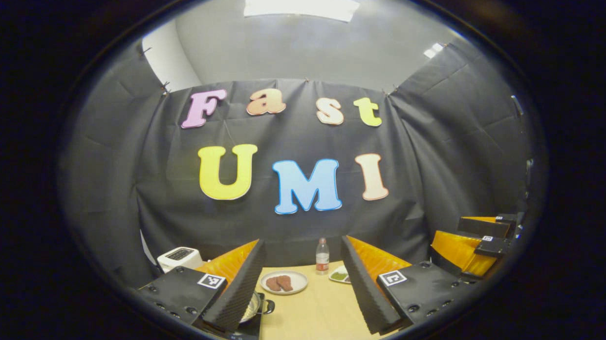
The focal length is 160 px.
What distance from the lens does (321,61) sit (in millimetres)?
1829

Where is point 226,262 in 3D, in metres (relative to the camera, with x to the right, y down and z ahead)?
(-0.057, 0.079, 0.086)

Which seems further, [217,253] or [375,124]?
[375,124]

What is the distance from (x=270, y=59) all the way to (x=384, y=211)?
2625 mm

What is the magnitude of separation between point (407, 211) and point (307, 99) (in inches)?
41.72

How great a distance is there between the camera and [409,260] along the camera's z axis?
567 mm

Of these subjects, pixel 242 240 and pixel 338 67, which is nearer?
pixel 242 240

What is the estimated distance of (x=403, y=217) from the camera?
0.736 m

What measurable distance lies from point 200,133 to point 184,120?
215mm

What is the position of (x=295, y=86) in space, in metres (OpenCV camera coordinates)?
(-0.049, -0.731, 1.035)

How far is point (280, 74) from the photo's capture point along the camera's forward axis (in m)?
2.125

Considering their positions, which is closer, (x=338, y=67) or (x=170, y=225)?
(x=170, y=225)

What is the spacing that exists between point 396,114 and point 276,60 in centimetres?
199.5

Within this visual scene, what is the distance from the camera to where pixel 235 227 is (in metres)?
0.709

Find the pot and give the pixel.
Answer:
(252, 308)

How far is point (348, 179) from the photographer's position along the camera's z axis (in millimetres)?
863

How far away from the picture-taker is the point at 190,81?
162.8 cm

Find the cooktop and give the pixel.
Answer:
(245, 335)

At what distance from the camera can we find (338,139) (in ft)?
3.077
